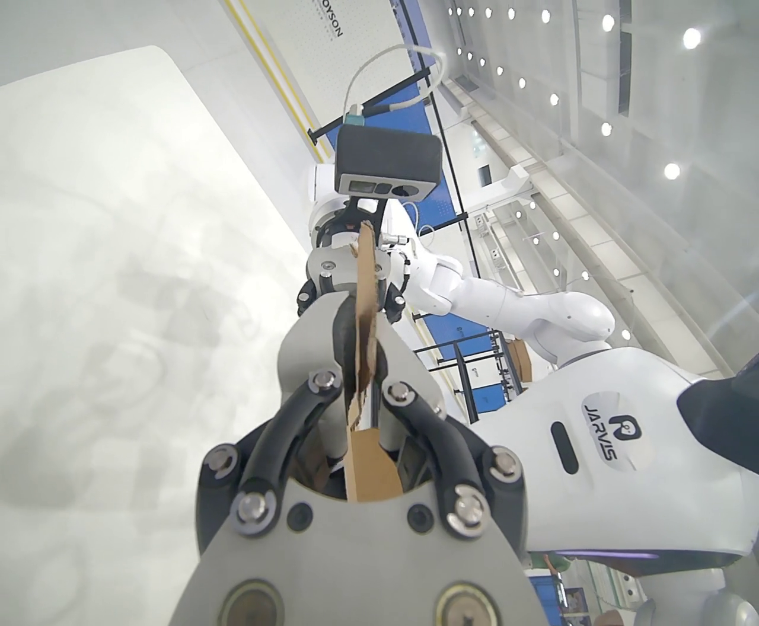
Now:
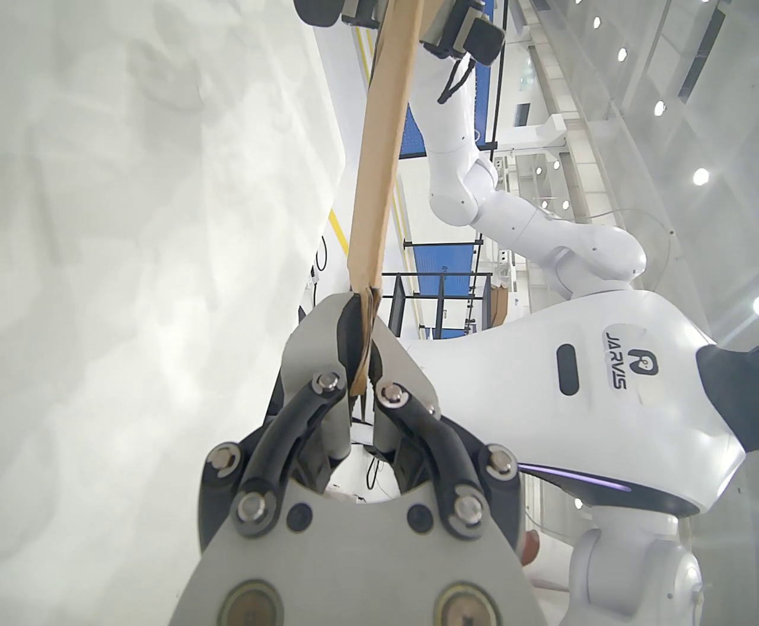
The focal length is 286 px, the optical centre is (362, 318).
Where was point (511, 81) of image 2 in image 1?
[464, 154]
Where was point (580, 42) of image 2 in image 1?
[514, 103]
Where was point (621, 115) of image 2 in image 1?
[574, 146]
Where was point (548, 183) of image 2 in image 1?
[531, 222]
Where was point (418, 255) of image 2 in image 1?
[430, 325]
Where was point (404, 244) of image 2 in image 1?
[414, 318]
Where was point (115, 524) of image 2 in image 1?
out of view
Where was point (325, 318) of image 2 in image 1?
moved
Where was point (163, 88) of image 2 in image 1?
[179, 327]
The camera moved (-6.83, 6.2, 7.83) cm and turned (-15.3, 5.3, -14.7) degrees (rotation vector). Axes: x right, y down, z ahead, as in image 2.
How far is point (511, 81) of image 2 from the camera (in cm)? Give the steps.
Match in image 1: (464, 154)
Lens distortion: too large to triangulate
Depth by eye ≈ 464.8 cm
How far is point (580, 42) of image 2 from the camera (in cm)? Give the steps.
Match in image 1: (514, 103)
Lens distortion: too large to triangulate
Depth by eye ≈ 428.4 cm
